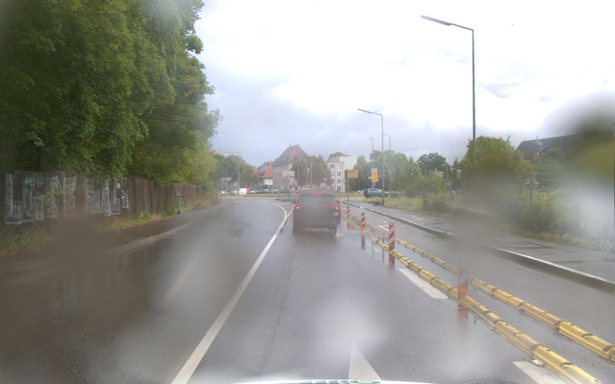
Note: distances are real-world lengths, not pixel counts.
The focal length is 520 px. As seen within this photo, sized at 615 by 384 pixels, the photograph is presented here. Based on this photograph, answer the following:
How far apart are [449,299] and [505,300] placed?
0.80m

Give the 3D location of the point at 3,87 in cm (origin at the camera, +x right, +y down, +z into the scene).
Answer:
(-554, -173, 926)

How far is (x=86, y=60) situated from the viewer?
10423 mm

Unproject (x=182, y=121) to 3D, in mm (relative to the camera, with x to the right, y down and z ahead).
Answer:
(-6419, -3170, 25526)

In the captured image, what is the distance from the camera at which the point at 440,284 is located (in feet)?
28.0

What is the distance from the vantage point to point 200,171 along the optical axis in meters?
29.9

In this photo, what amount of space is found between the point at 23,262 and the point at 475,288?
31.4 feet

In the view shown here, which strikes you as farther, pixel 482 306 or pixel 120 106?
pixel 120 106

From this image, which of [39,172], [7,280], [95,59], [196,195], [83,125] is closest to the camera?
[7,280]

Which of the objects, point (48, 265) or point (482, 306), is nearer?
point (482, 306)

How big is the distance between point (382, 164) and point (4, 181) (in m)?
39.2

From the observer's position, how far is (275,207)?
59.9ft

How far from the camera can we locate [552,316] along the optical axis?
6.61 m

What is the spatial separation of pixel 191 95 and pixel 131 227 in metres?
5.93

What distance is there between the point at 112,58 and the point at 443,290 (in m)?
7.33

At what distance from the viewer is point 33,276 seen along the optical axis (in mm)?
9533

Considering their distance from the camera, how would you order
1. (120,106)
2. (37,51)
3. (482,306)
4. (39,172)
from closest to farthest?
(482,306) → (37,51) → (120,106) → (39,172)

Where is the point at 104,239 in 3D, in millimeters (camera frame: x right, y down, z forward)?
(-6858, 1577, 17026)

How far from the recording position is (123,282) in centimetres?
2223

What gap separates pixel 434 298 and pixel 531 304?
1.32m

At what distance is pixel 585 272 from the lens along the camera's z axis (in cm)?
1009

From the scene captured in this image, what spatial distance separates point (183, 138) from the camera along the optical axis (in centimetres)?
2131

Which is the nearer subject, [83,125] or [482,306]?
[482,306]
